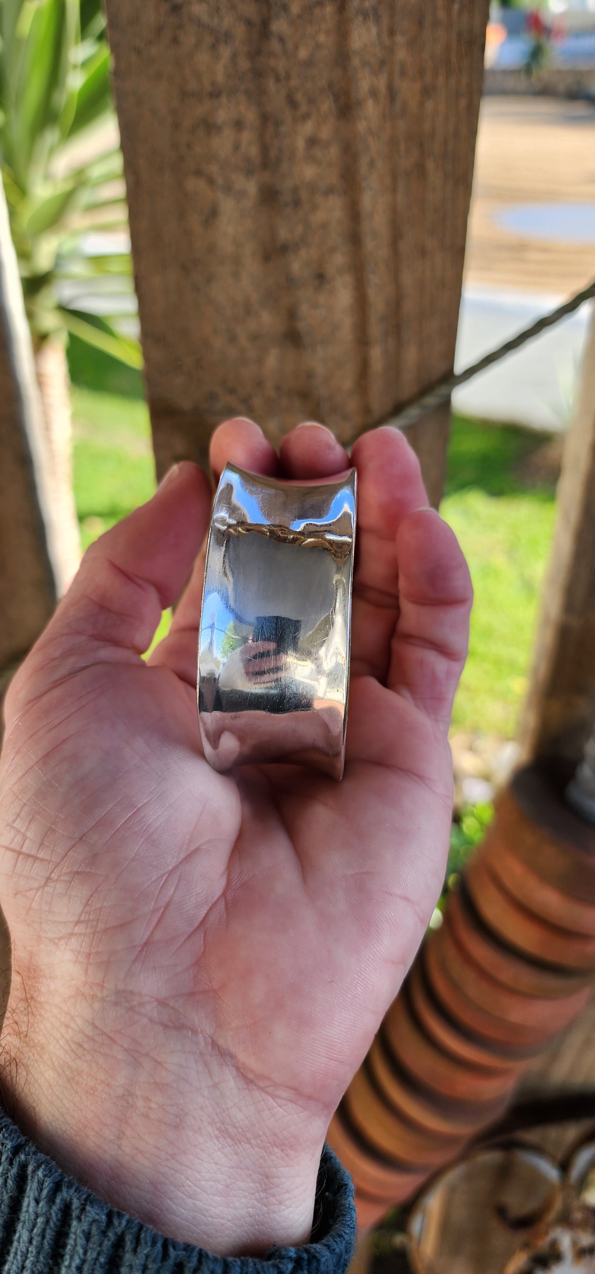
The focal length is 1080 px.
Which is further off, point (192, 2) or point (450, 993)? point (450, 993)
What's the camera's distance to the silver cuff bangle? 24.2 cm
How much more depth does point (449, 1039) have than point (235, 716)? 9.7 cm
